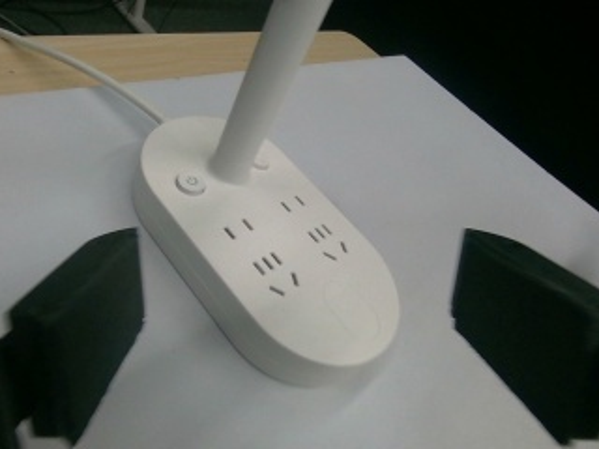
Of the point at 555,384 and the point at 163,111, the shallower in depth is the point at 555,384.
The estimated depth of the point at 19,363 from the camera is 6 cm.
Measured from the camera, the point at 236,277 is 19 cm away.
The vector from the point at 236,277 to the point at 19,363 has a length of 13 cm.
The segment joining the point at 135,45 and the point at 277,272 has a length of 28 cm.
